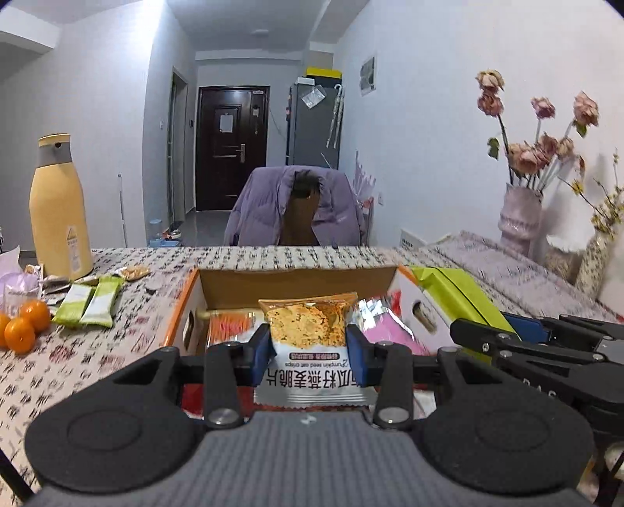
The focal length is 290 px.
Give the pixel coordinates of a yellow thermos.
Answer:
(59, 211)

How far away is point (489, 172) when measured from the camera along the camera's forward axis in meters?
0.959

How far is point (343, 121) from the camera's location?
9.362 feet

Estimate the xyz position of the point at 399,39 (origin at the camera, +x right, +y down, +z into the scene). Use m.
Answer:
(0.606, -1.493, 1.481)

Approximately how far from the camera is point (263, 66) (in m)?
3.916

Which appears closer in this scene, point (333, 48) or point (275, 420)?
point (275, 420)

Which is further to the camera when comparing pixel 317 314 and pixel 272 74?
pixel 272 74

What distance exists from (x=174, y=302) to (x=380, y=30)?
2413 millimetres

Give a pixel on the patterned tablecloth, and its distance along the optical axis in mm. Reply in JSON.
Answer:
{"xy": [117, 351], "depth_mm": 310}

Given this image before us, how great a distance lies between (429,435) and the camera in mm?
49

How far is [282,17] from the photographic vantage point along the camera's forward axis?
2551mm

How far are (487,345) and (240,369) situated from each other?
0.142 m

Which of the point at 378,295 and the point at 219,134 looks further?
the point at 219,134

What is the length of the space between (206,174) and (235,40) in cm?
221.0

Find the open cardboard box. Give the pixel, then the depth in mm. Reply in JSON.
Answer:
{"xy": [296, 279], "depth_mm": 446}

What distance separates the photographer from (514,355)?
4.58 inches

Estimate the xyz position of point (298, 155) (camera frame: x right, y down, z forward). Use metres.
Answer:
(-0.120, -1.131, 3.006)

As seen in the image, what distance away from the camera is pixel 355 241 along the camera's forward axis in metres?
1.336

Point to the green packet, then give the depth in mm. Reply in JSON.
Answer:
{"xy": [456, 289], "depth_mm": 193}

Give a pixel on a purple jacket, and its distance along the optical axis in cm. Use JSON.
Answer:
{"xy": [263, 204], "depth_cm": 123.4}

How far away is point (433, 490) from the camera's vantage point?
0.035 m

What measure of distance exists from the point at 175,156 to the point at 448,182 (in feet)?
11.259
